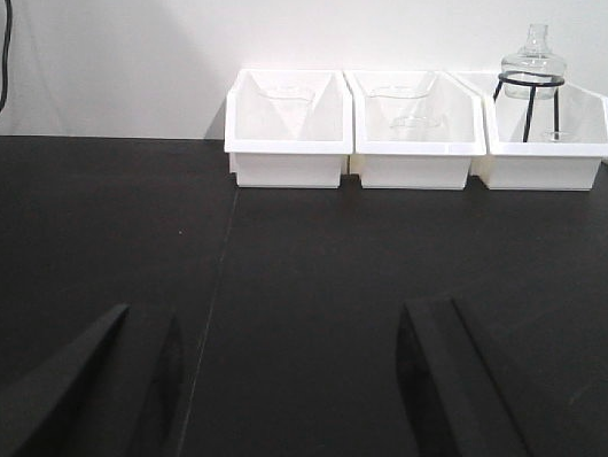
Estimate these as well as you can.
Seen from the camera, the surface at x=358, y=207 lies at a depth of 0.65 metres.
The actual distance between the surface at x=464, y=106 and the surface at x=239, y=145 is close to 0.29 metres.
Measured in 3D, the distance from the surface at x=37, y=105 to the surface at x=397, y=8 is 0.55 metres.
